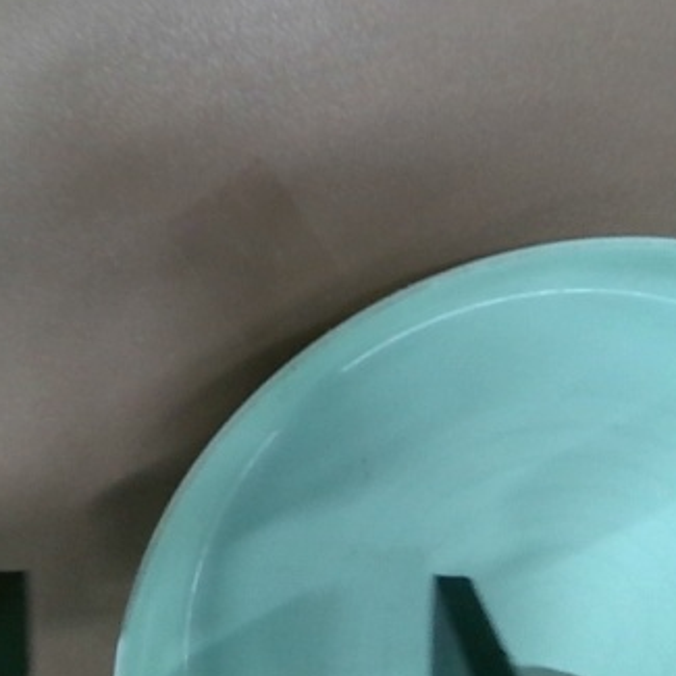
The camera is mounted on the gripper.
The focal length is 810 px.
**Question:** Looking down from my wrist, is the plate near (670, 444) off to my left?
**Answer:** No

